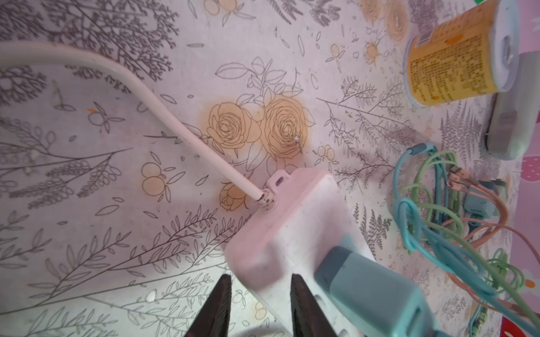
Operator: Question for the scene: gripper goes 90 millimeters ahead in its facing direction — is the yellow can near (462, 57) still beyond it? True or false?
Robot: True
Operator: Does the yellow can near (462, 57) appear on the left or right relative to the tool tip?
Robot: Right
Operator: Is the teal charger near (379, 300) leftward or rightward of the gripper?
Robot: Right
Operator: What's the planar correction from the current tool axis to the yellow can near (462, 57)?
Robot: 174 millimeters right; 100 millimeters up
